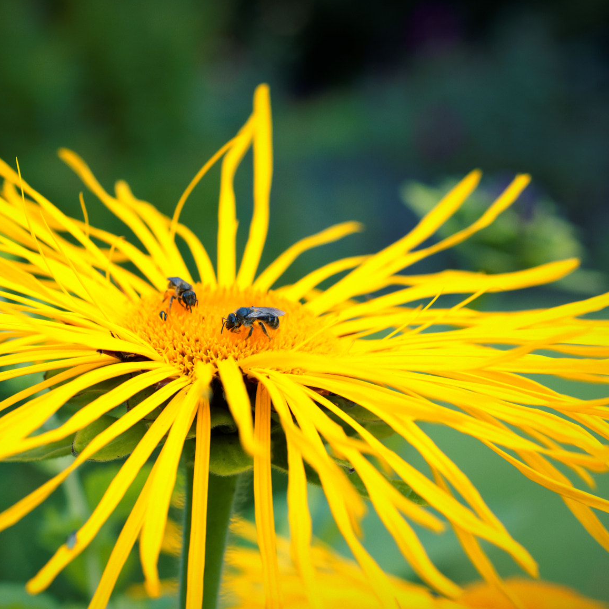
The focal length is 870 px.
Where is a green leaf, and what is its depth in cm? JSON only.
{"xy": [12, 607], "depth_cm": 13.5}
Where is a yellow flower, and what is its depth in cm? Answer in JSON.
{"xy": [220, 373], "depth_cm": 10.5}
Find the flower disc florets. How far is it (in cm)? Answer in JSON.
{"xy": [222, 341], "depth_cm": 11.8}
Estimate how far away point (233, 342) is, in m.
0.119
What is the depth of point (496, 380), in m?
0.110
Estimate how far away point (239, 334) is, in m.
0.121
